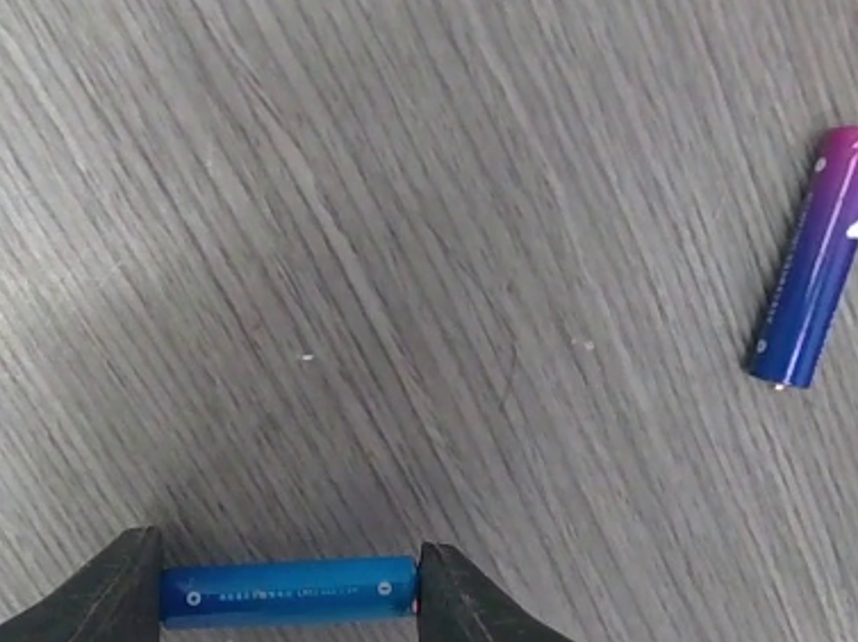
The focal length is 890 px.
**Along the gripper's pointing direction, how far is the fingertip plane from the purple battery at <852, 162>?**
0.044m

**Is the gripper lined up with the purple battery at <852, 162> to within 0.05m? Write 1 for yes and 0 for no.**
0

**What is the depth value of the blue battery at <331, 590>?**
0.144m

**For alignment with the blue battery at <331, 590>, what lateral step should the arm take?**
0.007m to the right

